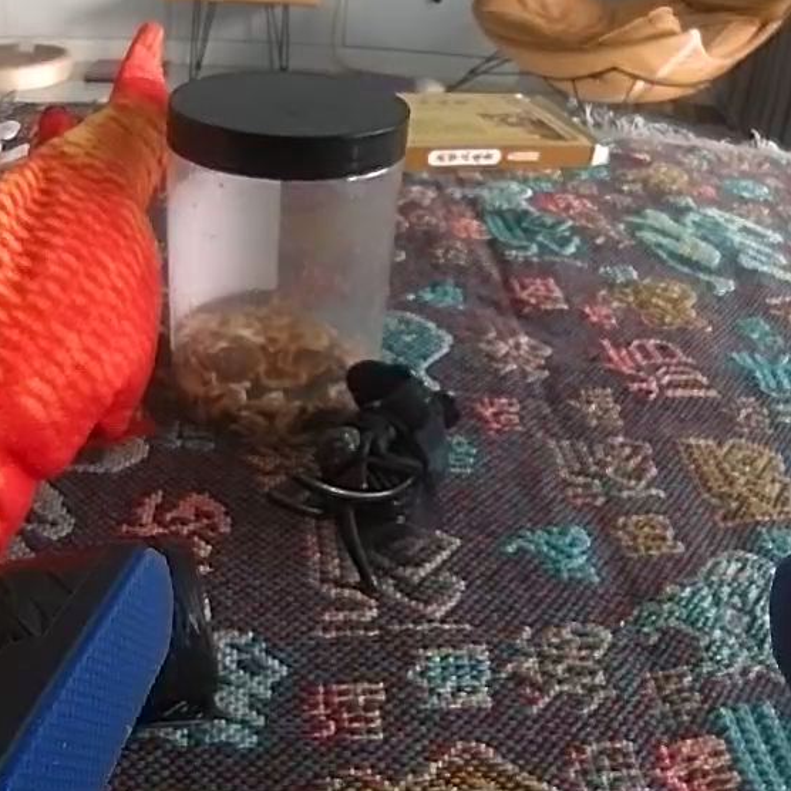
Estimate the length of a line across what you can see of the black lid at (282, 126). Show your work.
Physical size: about 7.9 cm
Endpoints: (168, 126), (407, 126)
Size in the image = 407 - 168 = 239 px
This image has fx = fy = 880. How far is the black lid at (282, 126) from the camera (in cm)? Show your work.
Distance from the camera = focal length * physical size / size in the image = 880 * 7.9 / 239 = 29.1 cm
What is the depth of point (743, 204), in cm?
62.5
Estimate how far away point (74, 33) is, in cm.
262.7
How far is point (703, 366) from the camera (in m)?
0.396
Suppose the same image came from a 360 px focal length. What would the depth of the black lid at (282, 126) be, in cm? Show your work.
Distance from the camera = focal length * physical size / size in the image = 360 * 7.9 / 239 = 11.9 cm
